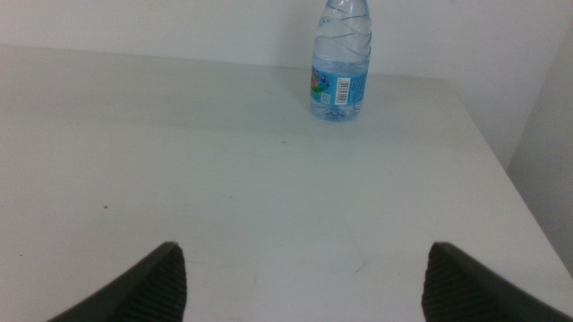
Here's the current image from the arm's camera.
camera depth of the bottle at [341, 55] - 0.442m
the bottle at [341, 55] lateral position vs fingertips - right: 0.053m
the bottle at [341, 55] height off gripper centerline, wrist view - up: 0.030m
